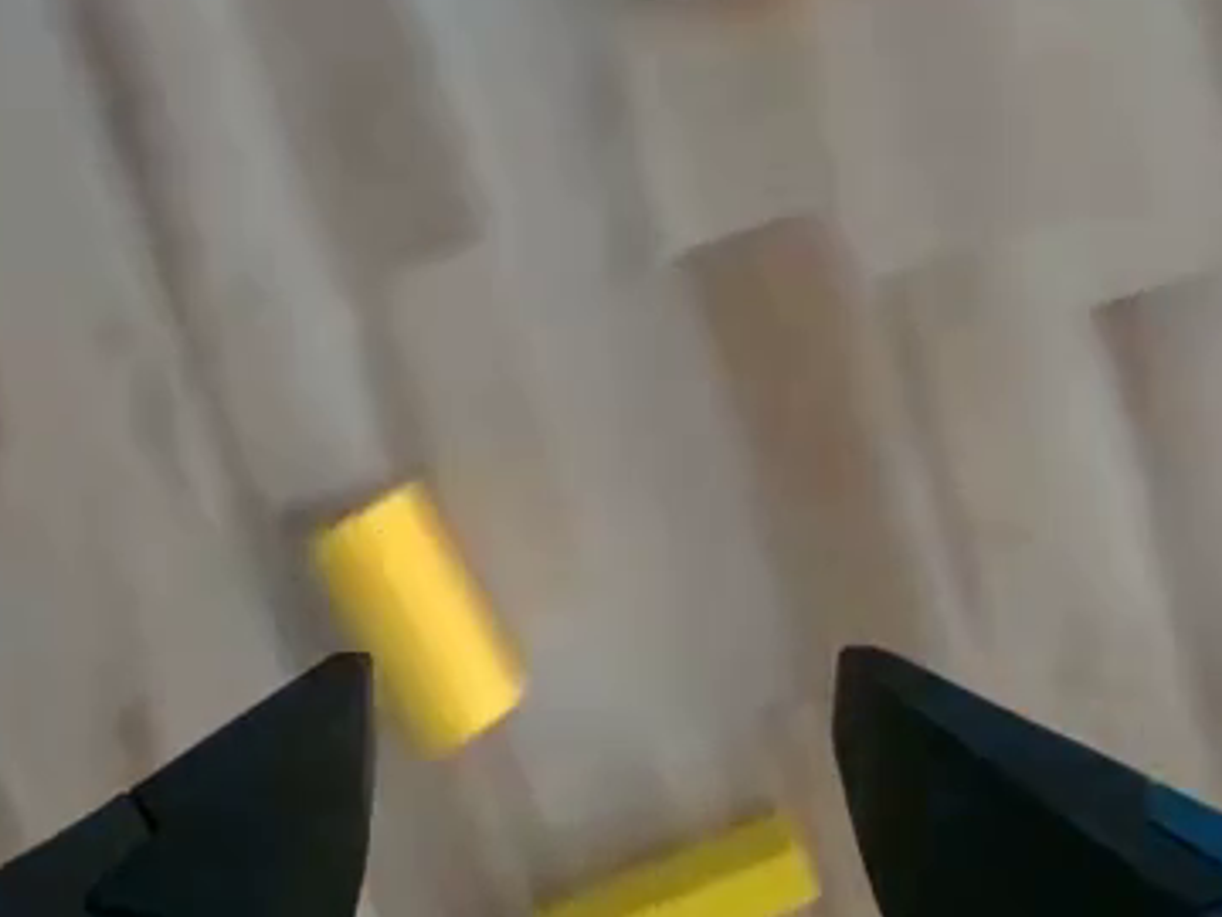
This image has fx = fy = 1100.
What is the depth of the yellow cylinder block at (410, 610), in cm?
26.9
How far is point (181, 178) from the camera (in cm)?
28.6
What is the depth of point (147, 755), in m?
0.305
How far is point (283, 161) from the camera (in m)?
0.283
